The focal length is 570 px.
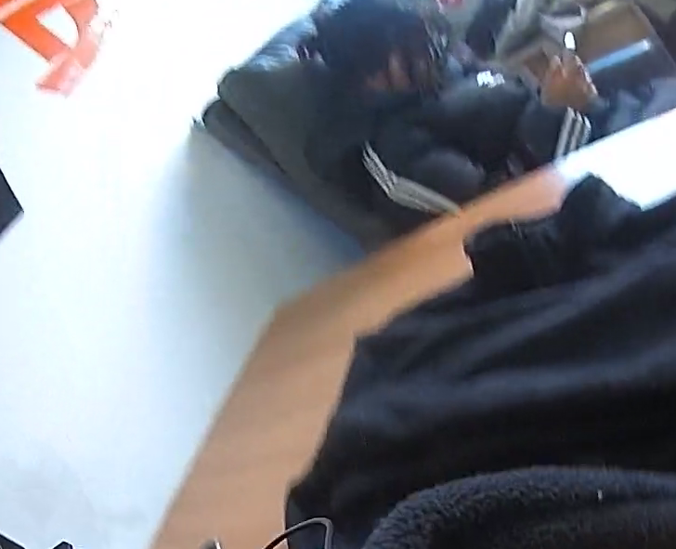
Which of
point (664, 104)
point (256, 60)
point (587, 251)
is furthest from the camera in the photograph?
point (256, 60)

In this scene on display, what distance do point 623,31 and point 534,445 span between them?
4.343ft

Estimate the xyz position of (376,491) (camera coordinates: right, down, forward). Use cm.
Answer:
(3.2, 18.3, 46.2)

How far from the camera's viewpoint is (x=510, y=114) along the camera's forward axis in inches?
38.46

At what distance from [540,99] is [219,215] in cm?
67.7

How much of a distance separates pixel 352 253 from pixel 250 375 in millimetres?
450

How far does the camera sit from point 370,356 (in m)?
0.629

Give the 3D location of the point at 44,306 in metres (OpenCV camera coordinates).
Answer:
(-0.508, 0.029, 0.911)

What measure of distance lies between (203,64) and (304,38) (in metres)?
0.307

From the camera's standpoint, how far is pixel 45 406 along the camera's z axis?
850 millimetres

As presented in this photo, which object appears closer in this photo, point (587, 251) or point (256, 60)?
point (587, 251)

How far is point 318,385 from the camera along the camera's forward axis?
80.6 cm

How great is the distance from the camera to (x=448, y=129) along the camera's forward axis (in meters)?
0.999

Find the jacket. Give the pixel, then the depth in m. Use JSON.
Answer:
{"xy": [574, 382], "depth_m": 0.357}

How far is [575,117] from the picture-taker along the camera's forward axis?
89.1cm

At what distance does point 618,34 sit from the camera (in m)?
1.281

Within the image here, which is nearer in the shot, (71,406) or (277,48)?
(71,406)

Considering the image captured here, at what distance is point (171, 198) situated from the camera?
1152 mm
